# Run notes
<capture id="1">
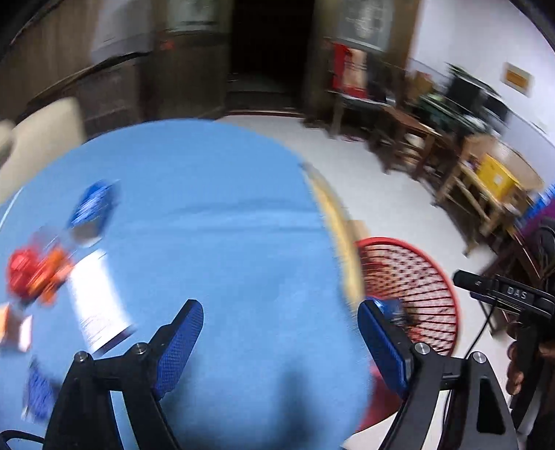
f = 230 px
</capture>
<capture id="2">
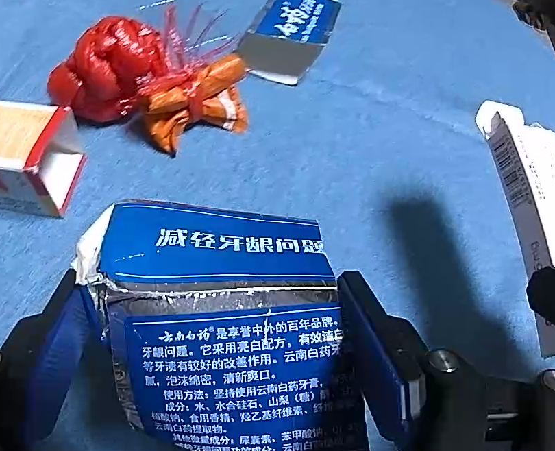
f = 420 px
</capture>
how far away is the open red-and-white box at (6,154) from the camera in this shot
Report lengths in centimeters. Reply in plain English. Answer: Estimated at 17.9 centimeters.
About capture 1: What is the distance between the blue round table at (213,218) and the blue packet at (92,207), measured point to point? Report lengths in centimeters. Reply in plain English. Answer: Estimated: 18.0 centimeters.
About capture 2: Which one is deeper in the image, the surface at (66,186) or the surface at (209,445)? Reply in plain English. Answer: The surface at (66,186), by depth.
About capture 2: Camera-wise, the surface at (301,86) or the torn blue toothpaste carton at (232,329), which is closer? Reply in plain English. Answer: The torn blue toothpaste carton at (232,329), by the look of it.
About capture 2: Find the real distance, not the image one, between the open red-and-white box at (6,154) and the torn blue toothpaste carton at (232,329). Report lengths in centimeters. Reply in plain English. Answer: Close to 15.7 centimeters.
